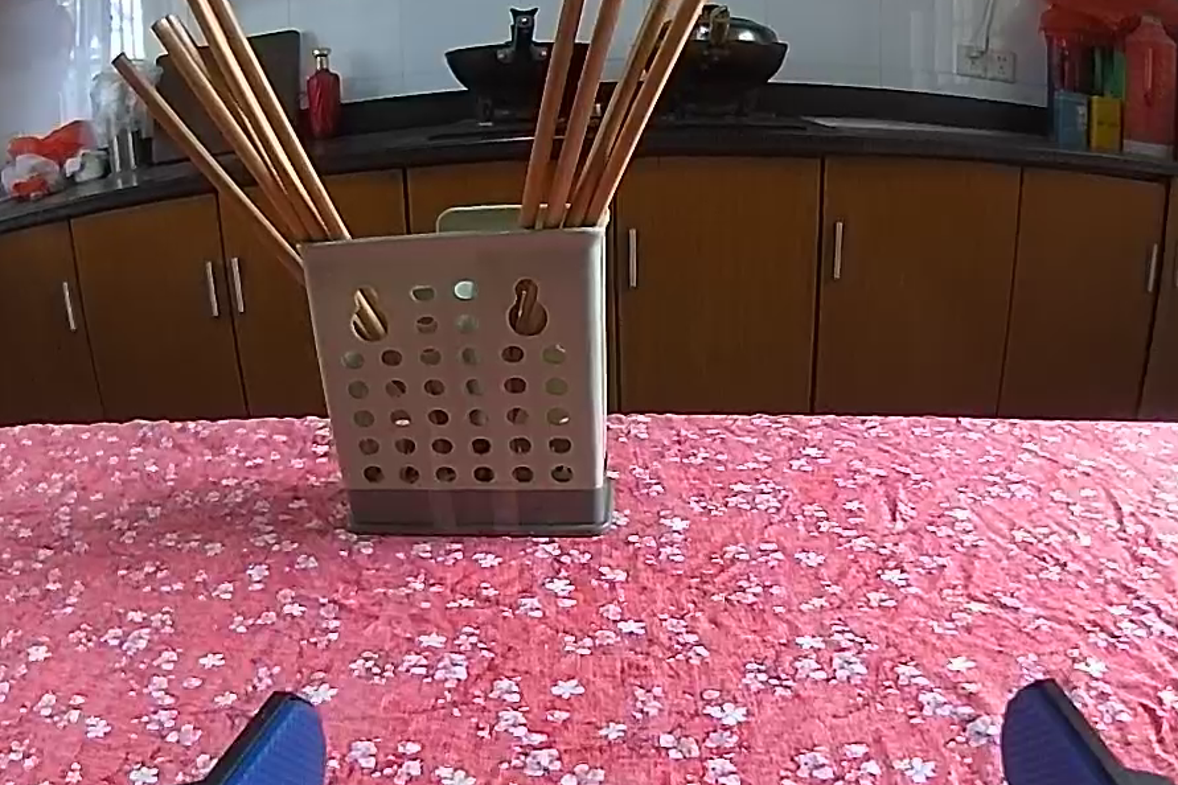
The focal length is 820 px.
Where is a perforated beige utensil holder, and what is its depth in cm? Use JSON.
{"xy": [471, 416], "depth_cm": 35.4}
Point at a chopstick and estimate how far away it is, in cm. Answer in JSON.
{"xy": [530, 220], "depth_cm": 31.3}
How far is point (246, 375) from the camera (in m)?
1.461
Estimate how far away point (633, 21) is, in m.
1.747
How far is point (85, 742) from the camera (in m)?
0.230
